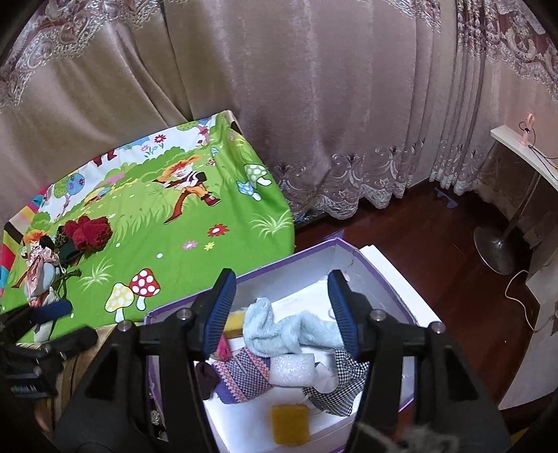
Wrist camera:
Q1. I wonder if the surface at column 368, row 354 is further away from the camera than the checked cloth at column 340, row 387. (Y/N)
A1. N

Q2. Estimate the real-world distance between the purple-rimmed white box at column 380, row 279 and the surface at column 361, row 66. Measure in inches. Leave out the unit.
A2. 26.4

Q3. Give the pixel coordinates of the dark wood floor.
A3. column 401, row 230

